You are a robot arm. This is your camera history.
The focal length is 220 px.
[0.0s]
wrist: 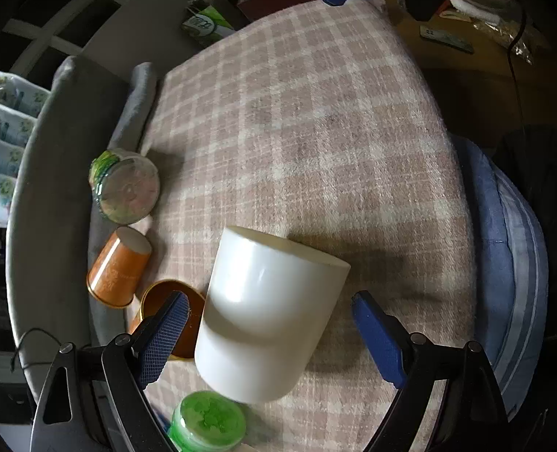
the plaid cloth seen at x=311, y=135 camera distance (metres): 0.168
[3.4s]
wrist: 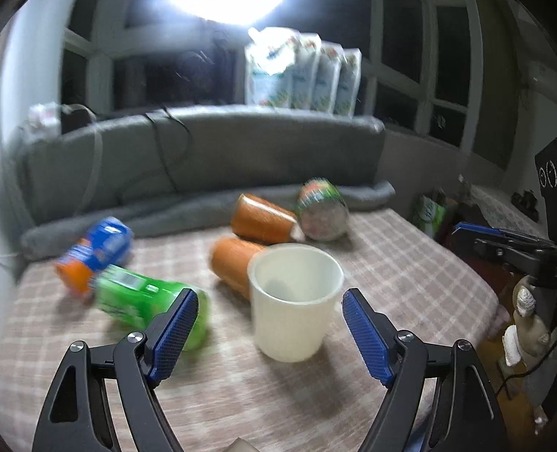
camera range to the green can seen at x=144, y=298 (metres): 0.169
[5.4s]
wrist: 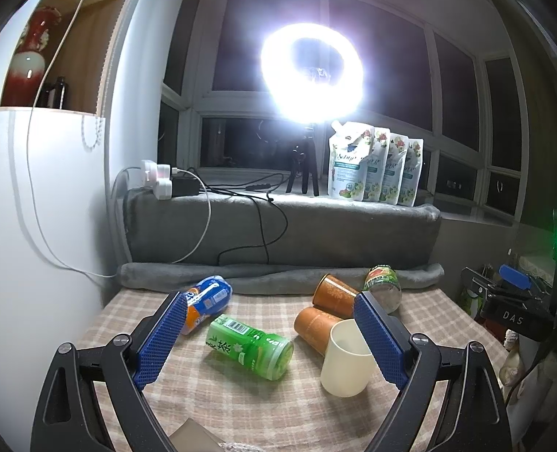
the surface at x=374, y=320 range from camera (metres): 0.086
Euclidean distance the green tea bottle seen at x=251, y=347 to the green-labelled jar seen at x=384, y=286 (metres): 0.276
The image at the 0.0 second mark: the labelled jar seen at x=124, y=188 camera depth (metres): 0.198
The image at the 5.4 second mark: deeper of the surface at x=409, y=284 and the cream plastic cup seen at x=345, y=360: surface at x=409, y=284
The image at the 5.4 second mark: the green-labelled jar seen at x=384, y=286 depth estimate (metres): 0.389
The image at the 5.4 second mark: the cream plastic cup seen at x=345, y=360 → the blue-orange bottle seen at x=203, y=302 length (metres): 0.238
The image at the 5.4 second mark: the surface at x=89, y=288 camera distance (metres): 0.336
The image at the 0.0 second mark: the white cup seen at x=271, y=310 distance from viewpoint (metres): 0.091
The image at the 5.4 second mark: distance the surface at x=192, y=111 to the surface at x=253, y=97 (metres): 0.326
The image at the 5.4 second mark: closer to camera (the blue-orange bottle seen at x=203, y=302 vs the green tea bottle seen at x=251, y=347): green tea bottle
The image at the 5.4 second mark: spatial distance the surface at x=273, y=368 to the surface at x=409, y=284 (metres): 0.420
